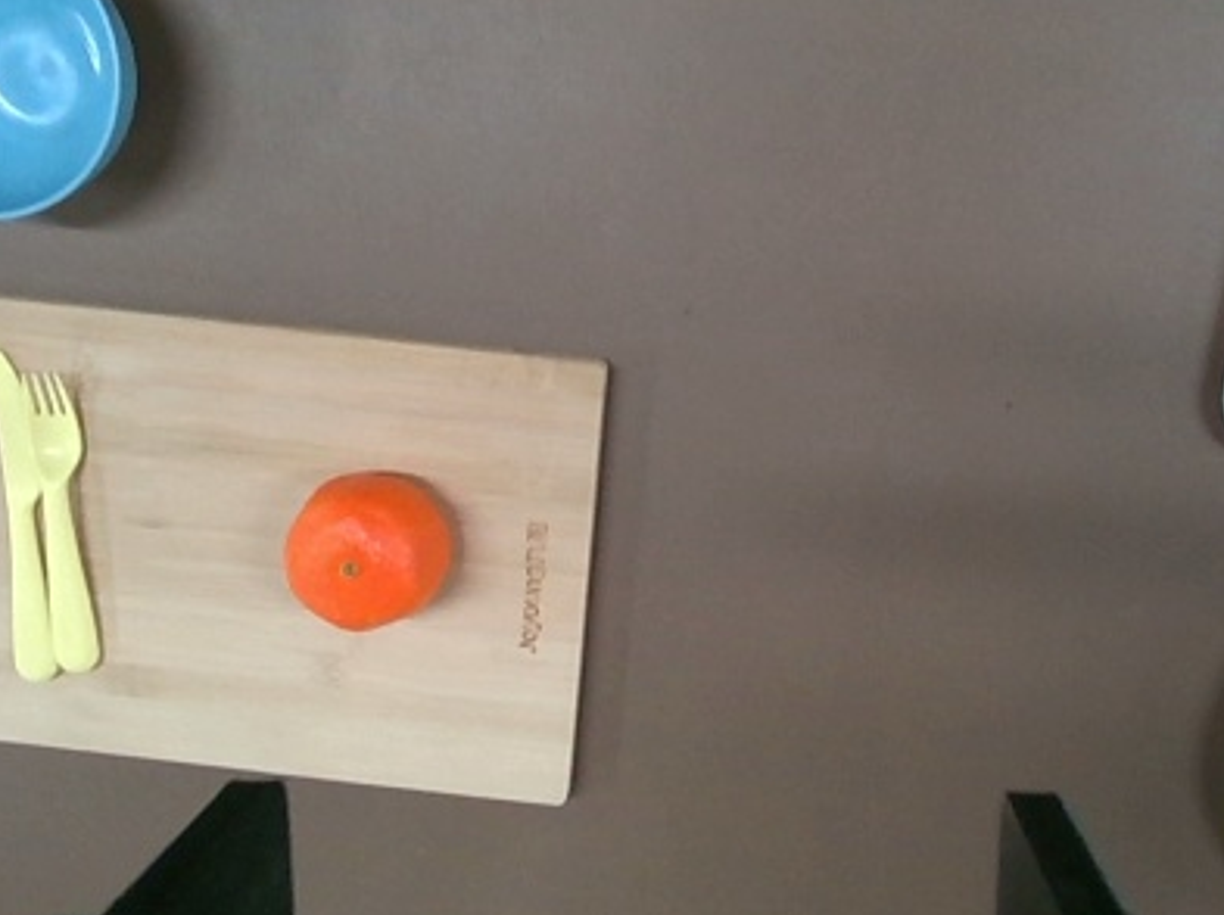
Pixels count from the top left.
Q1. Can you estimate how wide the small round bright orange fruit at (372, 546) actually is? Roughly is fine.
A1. ~8 cm.

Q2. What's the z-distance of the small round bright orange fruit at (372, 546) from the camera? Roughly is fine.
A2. ~55 cm.

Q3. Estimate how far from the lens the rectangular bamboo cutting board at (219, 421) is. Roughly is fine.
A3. ~60 cm.

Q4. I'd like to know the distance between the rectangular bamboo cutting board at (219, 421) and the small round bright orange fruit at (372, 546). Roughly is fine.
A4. ~12 cm.

